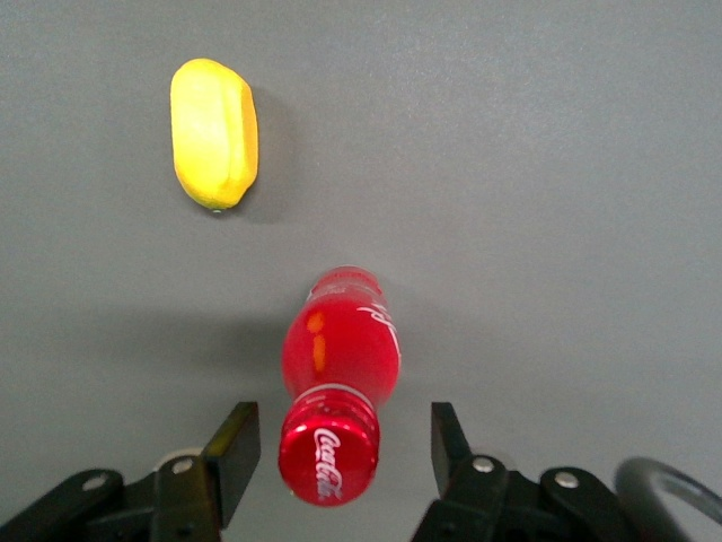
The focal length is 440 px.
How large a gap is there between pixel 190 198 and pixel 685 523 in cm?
42.9

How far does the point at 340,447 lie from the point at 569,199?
0.817ft

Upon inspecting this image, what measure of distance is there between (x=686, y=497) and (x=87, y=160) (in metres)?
0.481

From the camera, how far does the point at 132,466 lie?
301 millimetres

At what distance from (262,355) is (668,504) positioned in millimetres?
322

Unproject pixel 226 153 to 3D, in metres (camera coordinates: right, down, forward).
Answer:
(-0.074, -0.062, 0.228)

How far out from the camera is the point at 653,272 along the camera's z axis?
29.5 cm

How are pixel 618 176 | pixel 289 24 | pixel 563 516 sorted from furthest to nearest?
pixel 618 176, pixel 289 24, pixel 563 516

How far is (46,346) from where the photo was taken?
0.936 ft

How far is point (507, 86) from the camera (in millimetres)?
272

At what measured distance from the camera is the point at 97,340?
11.27 inches

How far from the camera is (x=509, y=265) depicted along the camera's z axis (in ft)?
0.953

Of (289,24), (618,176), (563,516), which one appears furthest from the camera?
(618,176)

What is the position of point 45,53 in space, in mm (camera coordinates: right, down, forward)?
(-192, -130, 258)

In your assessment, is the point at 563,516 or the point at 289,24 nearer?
the point at 563,516

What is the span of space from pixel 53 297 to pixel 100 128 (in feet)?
0.373

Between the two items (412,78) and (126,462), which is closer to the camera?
(412,78)

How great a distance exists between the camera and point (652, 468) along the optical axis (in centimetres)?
31.9

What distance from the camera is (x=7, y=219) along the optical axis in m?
0.272

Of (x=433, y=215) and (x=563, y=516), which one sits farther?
(x=433, y=215)

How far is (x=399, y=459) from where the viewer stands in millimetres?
309

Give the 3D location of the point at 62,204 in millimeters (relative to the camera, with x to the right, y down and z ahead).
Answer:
(-192, -42, 272)

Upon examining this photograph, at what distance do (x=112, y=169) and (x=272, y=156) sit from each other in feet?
0.330
